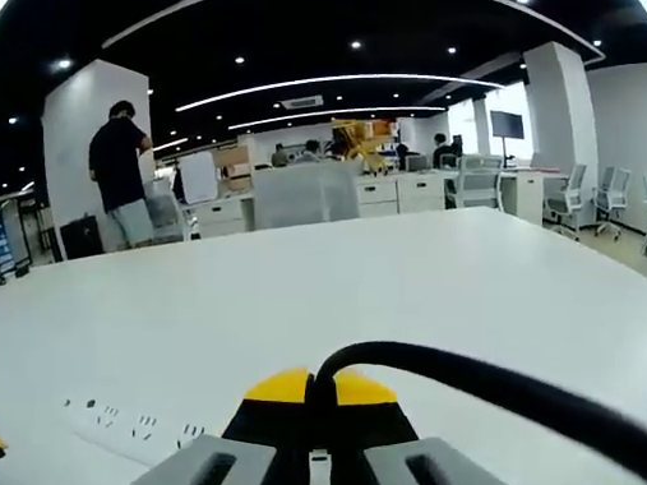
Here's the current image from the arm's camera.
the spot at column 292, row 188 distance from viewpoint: 3.8 feet
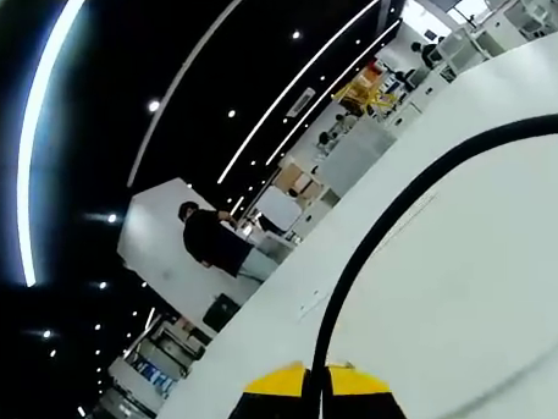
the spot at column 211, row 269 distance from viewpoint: 9.3 feet
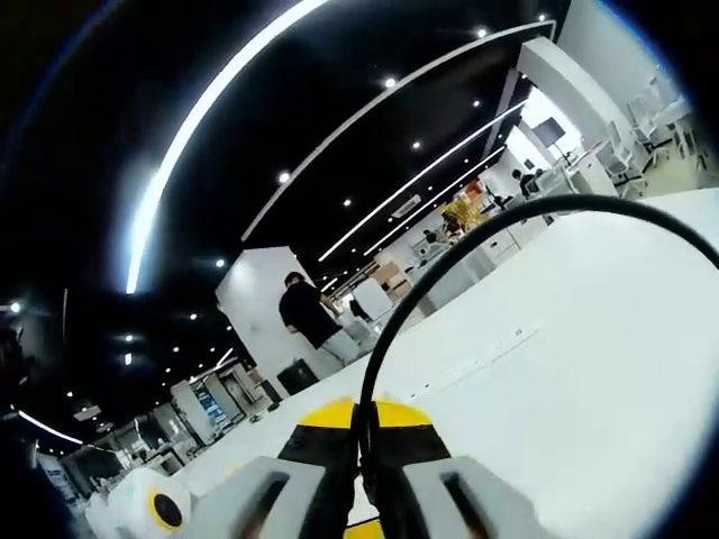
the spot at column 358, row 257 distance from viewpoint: 17.5 feet
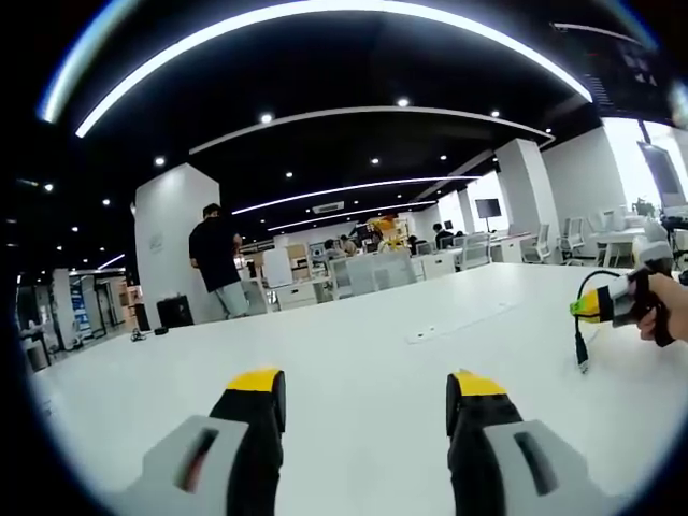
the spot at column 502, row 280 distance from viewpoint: 2.3 feet
